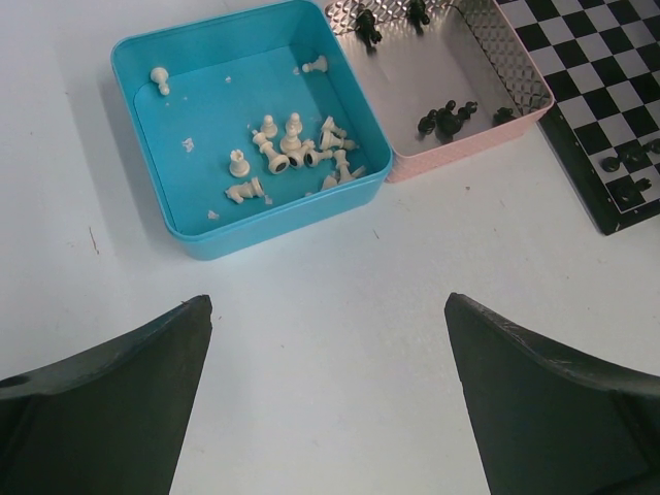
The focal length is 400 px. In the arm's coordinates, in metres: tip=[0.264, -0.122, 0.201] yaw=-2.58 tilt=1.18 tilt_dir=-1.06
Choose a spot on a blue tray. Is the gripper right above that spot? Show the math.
Blue tray: pixel (230, 64)
Going straight down, the gripper lands at: (306, 338)
Offset right in the image ~ -0.077 m
Offset up in the image ~ 0.260 m
Image right, in the arm's axes = (cos(yaw), sin(yaw)) = (cos(-2.58), sin(-2.58)) = (-0.846, -0.533)
Image up, in the arm's axes = (-sin(yaw), cos(yaw)) = (0.533, -0.846)
Move = offset right * image right + offset up * image up = -0.077 * (-0.846, -0.533) + 0.260 * (0.533, -0.846) = (0.204, -0.179) m
New position = tip + move = (0.264, -0.122) + (0.204, -0.179) = (0.468, -0.301) m
Length of the move = sqrt(0.204**2 + (-0.179)**2) = 0.271 m
Lined up (within 0.02 m)? 0.271 >= 0.02, so no
